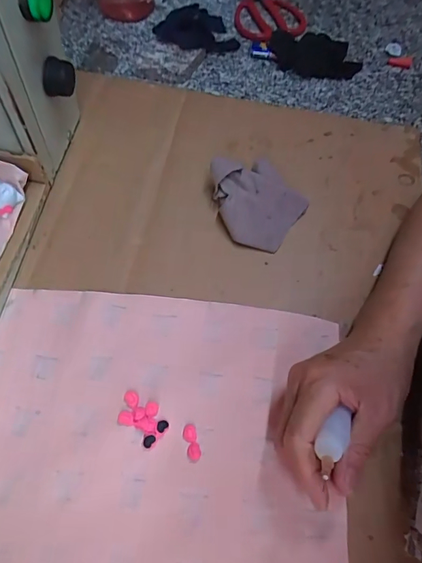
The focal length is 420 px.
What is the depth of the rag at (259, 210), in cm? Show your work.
Edge pixels: (213, 200), (307, 200)
Actual size: about 8.9 cm
Size in the image = 307 - 213 = 94 px
Distance from the camera = focal length * actual size / size in the image = 420 * 8.9 / 94 = 39.8 cm
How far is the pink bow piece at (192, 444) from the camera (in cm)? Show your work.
Edge pixels: (187, 424), (196, 461)
Actual size: about 2.8 cm
Size in the image = sqrt((196 - 187)^2 + (461 - 424)^2) = 38 px
Distance from the camera = focal length * actual size / size in the image = 420 * 2.8 / 38 = 30.9 cm
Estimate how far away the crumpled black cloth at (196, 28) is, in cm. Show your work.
Edge pixels: (152, 32), (239, 42)
Actual size: about 10.5 cm
Size in the image = sqrt((239 - 152)^2 + (42 - 32)^2) = 88 px
Distance from the camera = focal length * actual size / size in the image = 420 * 10.5 / 88 = 50.1 cm
